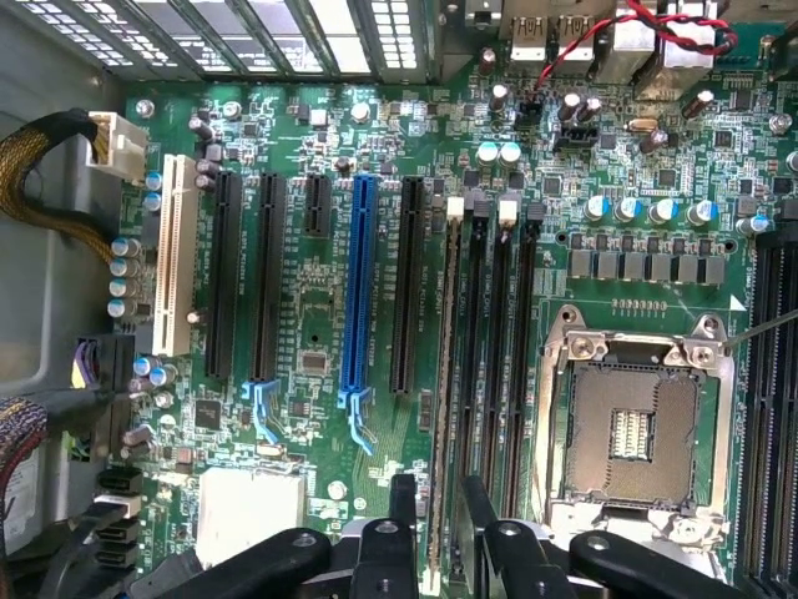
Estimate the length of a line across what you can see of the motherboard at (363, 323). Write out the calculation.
True size: about 26.5 cm
Opposite edges: (136, 336), (756, 302)
Size in pixels = sqrt((756 - 136)^2 + (336 - 302)^2) = 621 px
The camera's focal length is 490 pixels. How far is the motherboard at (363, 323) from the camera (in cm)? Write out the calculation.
Depth = focal length * true size / size in pixels = 490 * 26.5 / 621 = 20.9 cm
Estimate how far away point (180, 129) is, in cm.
22.2
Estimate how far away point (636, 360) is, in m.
0.20
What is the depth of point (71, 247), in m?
0.21
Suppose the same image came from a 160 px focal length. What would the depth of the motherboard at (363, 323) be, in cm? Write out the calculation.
Depth = focal length * true size / size in pixels = 160 * 26.5 / 621 = 6.8 cm
